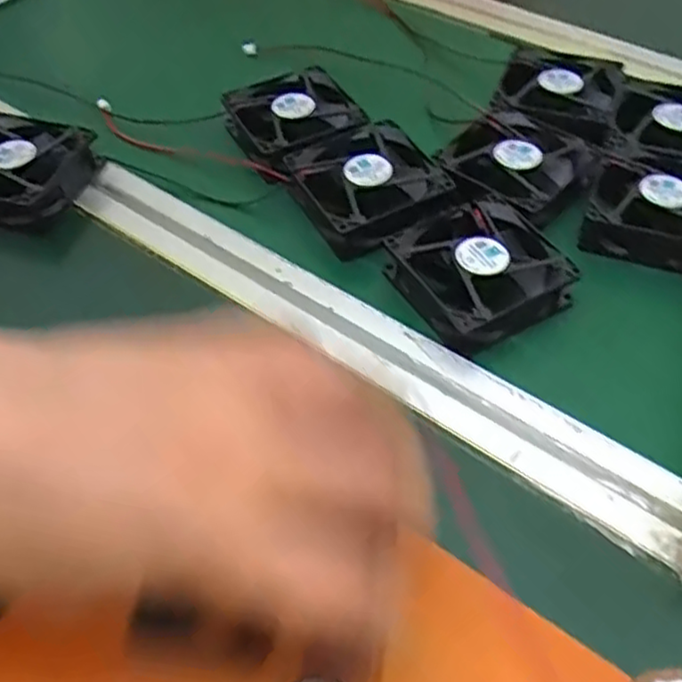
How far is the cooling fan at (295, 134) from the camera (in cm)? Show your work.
Opposite edges: (238, 145), (335, 81)
Physical size: about 7.9 cm
Size in pixels = sqrt((335 - 238)^2 + (145 - 81)^2) = 116 px
Focal length: about 710 px
Distance from the camera = focal length * physical size / size in pixels = 710 * 7.9 / 116 = 48.4 cm
